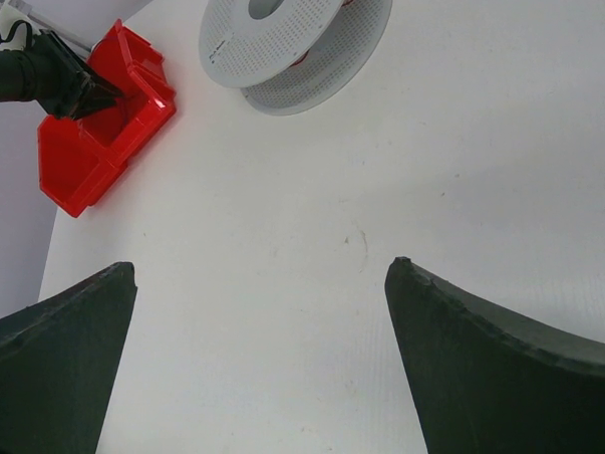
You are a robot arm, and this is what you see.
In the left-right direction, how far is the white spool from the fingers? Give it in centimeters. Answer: 1.9 centimeters right
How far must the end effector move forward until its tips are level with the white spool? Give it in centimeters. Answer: 31.5 centimeters
